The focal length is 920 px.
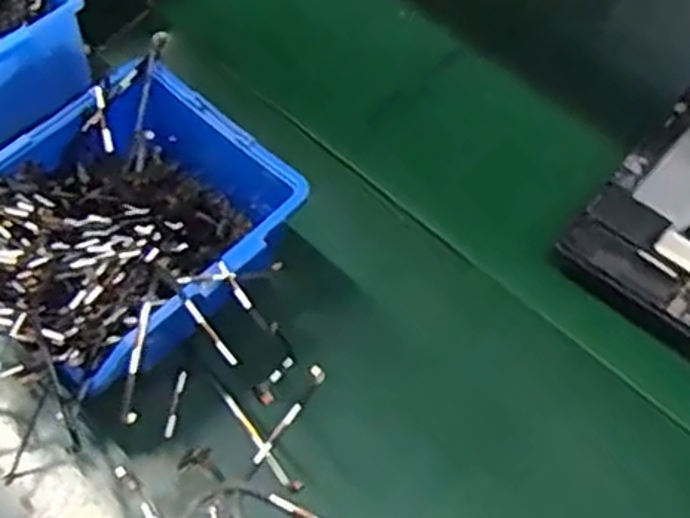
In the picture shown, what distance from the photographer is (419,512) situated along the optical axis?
1.252 ft

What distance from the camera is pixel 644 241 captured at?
426 millimetres

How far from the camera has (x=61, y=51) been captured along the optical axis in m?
0.46

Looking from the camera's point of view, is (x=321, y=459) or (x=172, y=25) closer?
(x=321, y=459)

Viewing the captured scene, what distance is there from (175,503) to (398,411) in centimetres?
10.3

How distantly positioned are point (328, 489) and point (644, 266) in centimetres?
17.1

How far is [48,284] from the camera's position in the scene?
371mm

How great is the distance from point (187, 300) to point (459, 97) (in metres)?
0.25

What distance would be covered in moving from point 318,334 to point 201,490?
0.09 metres

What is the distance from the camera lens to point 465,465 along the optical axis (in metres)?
0.39

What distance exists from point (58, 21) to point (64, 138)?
0.07 meters

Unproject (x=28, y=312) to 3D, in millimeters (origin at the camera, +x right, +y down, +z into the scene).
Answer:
(-126, 21, 359)

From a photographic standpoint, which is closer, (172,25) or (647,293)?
(647,293)

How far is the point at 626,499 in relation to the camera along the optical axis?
38.5 cm

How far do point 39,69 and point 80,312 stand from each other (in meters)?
0.15

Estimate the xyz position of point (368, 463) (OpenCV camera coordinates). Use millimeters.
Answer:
(10, 87, 392)

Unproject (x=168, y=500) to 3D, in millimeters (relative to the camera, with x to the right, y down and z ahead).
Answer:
(-73, 100, 375)

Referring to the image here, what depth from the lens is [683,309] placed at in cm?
40.7

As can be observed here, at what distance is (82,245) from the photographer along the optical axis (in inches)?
15.32

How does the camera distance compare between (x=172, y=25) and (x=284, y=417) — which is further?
(x=172, y=25)

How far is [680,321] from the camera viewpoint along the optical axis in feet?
1.33
